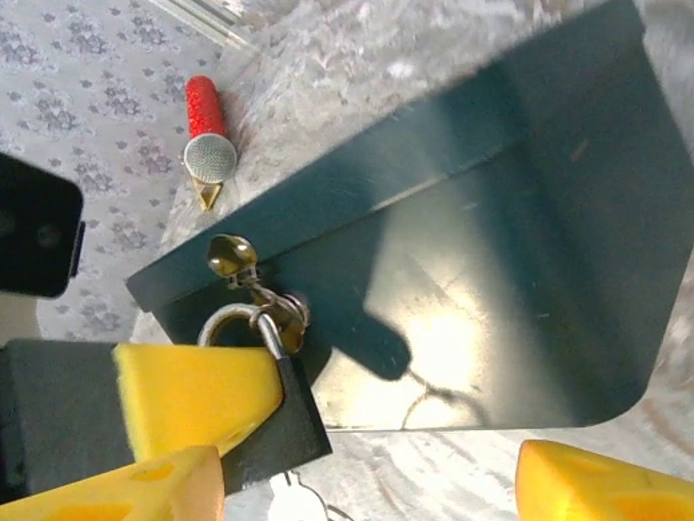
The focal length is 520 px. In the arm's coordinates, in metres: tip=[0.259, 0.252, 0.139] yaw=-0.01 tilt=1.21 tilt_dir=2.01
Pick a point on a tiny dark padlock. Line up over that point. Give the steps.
Tiny dark padlock: pixel (272, 430)
Where the gripper would land: (672, 517)
Offset right in the picture ≈ -0.047 m
Offset up in the picture ≈ 0.019 m
Picture right, in the arm's axes = (cos(yaw), sin(yaw)) = (cos(-0.01), sin(-0.01)) = (1.000, -0.010)
Picture up, in the arm's axes = (-sin(yaw), cos(yaw)) = (0.010, 1.000)
Move = offset right × picture right + offset up × picture up = -0.047 × (1.000, -0.010) + 0.019 × (0.010, 1.000) = (-0.047, 0.019) m
Target = tip + move = (0.259, 0.252) + (-0.047, 0.019) = (0.212, 0.271) m
Distance to move = √((-0.047)² + 0.019²) = 0.051 m
Already lined up (within 0.02 m)? 0.051 ≥ 0.02, so no
